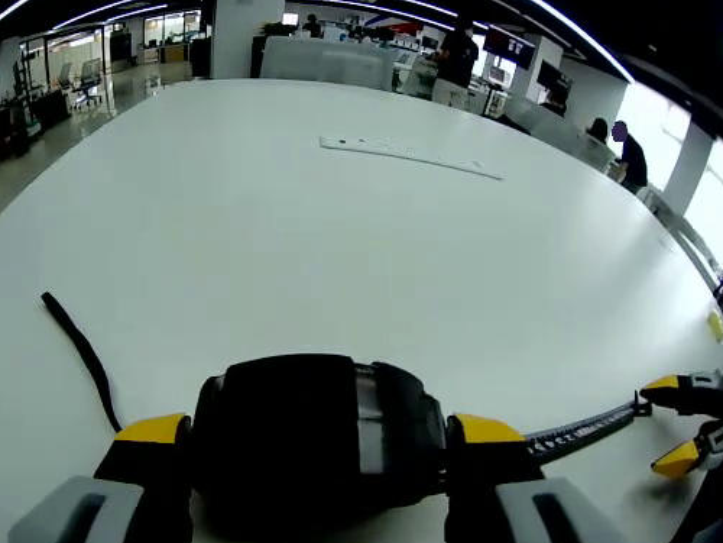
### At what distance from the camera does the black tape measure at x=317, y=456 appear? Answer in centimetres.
5.8

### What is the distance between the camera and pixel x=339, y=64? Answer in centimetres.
85.3

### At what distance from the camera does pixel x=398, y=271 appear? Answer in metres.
0.233

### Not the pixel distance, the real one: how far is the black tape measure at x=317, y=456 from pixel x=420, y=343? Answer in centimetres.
13.8

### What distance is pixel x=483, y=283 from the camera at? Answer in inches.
9.7

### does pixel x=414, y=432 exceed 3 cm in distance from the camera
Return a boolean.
true

